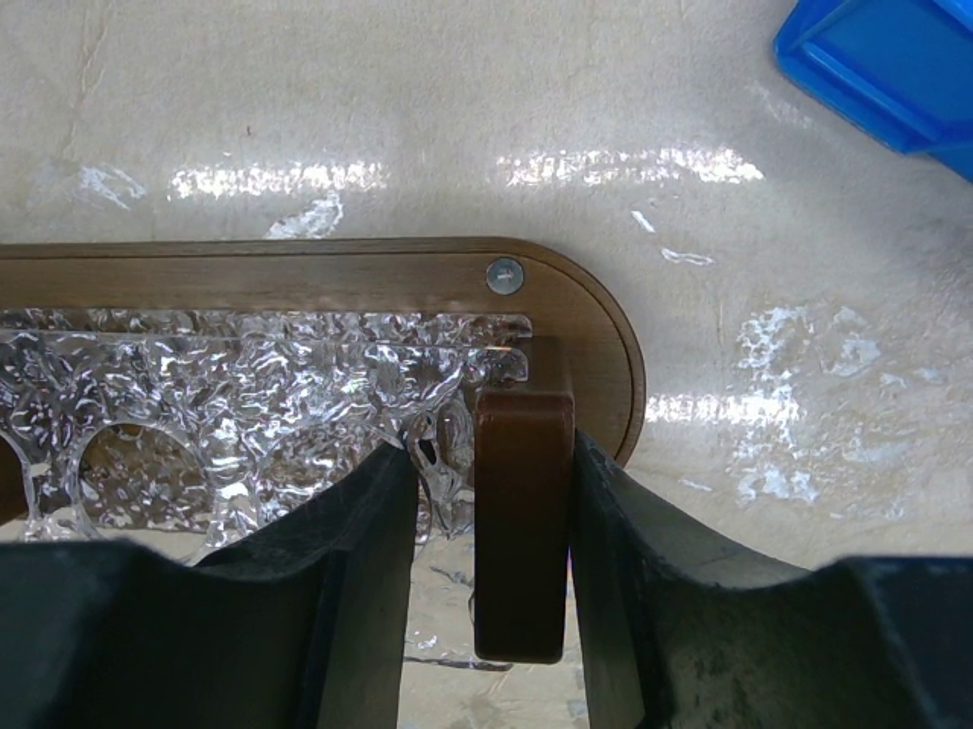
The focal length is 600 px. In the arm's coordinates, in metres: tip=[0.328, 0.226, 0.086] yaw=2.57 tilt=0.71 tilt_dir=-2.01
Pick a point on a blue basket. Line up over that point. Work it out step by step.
Blue basket: at (887, 61)
Going straight down, the gripper lands at: (492, 445)
Error right in the picture: about 0.098 m
Error up in the picture: about 0.096 m
Picture right, in the arm's axes = (cos(yaw), sin(yaw)) = (cos(2.57), sin(2.57)) = (-0.841, 0.541)
Picture up, in the arm's axes = (-sin(yaw), cos(yaw)) = (-0.541, -0.841)
Move = error right * picture right + error up * picture up = 0.098 * (-0.841, 0.541) + 0.096 * (-0.541, -0.841) = (-0.134, -0.028) m
Target = tip + move = (0.328, 0.226) + (-0.134, -0.028) = (0.194, 0.198) m
Length of the move = sqrt((-0.134)^2 + (-0.028)^2) = 0.137 m
Lined up before moving (within 0.02 m)? 0.137 >= 0.02, so no
